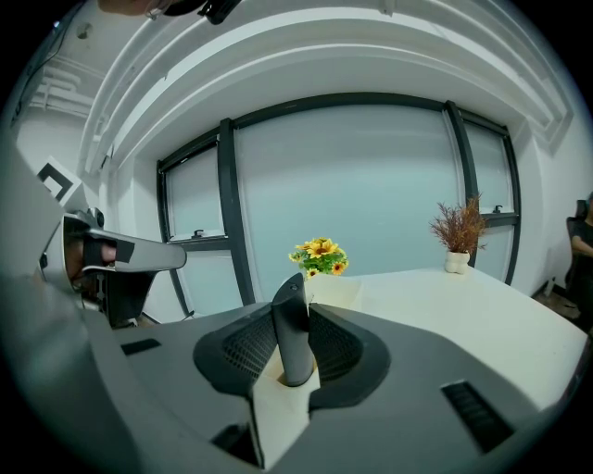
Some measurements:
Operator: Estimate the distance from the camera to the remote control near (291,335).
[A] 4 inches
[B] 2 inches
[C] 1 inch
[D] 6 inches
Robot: [A] 4 inches
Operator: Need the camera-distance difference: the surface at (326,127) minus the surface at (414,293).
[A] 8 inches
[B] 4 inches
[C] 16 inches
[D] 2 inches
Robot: [C] 16 inches
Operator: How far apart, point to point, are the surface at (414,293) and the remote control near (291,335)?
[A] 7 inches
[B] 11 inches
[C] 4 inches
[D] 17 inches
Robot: [D] 17 inches
